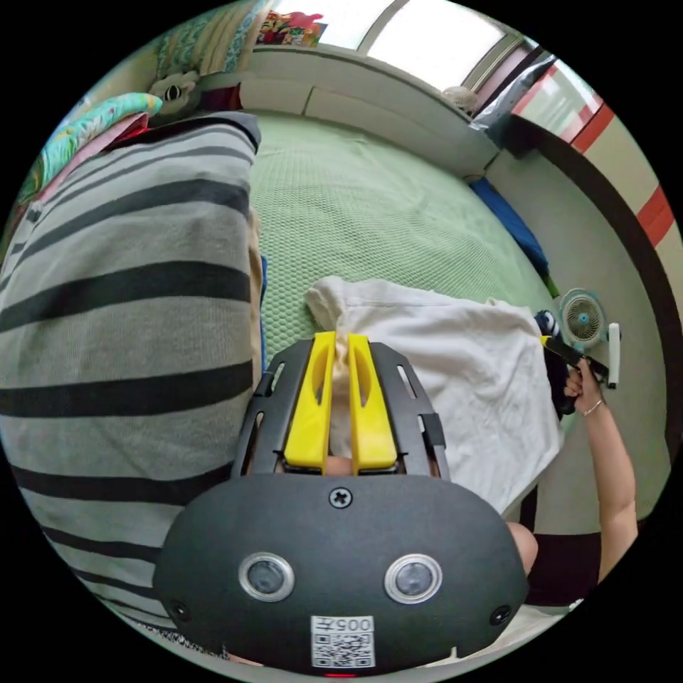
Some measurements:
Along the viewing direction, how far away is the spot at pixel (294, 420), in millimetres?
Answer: The camera is 73 millimetres from the spot at pixel (294, 420).
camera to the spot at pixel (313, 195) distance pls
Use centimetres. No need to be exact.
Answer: 25 centimetres, roughly.
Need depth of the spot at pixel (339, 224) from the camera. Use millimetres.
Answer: The camera is 242 millimetres from the spot at pixel (339, 224).
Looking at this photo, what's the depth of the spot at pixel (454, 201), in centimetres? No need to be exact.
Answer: 53 centimetres, roughly.
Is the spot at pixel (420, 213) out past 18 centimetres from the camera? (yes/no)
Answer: Yes.
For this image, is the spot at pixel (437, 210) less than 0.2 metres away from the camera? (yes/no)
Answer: No.
